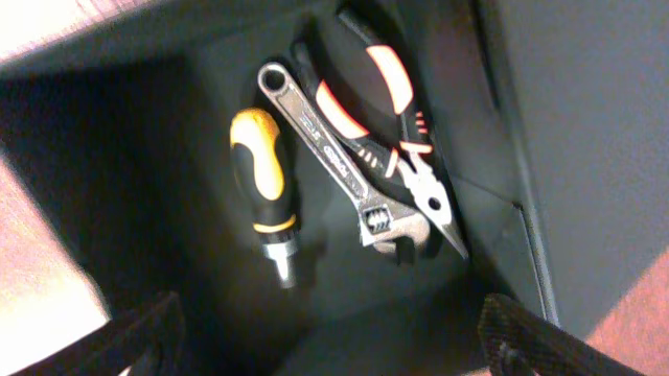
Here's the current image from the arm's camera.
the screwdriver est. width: 2.4 cm.
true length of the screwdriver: 11.3 cm.
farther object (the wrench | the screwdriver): The wrench.
